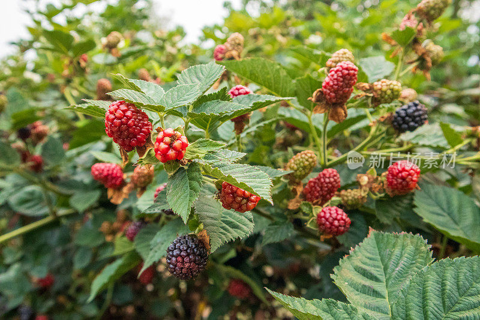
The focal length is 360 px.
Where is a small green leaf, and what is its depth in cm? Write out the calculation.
Position in the image: (263, 74)
Edge pixels: (219, 61), (293, 87)
Size in pixels = sqrt((293 - 219)**2 + (87 - 61)**2) = 78 px
Real size ~ 4.8 cm
Distance = focal length * real size / size in pixels = 360 * 4.8 / 78 = 22.2 cm
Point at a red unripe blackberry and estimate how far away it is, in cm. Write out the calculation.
Position in the image: (127, 125)
Edge pixels: (110, 104), (143, 144)
Size in pixels = sqrt((143 - 110)**2 + (144 - 104)**2) = 52 px
Real size ~ 2.1 cm
Distance = focal length * real size / size in pixels = 360 * 2.1 / 52 = 14.5 cm
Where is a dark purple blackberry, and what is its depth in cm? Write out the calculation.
Position in the image: (186, 257)
Edge pixels: (180, 278), (192, 236)
Size in pixels = sqrt((192 - 180)**2 + (278 - 236)**2) = 44 px
Real size ~ 2.0 cm
Distance = focal length * real size / size in pixels = 360 * 2.0 / 44 = 16.4 cm
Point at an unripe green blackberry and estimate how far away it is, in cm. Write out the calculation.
Position in the image: (301, 165)
Edge pixels: (290, 180), (313, 152)
Size in pixels = sqrt((313 - 290)**2 + (180 - 152)**2) = 36 px
Real size ~ 2.0 cm
Distance = focal length * real size / size in pixels = 360 * 2.0 / 36 = 20.0 cm
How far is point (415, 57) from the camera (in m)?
0.262
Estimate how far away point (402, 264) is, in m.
0.176
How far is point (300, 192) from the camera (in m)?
0.215
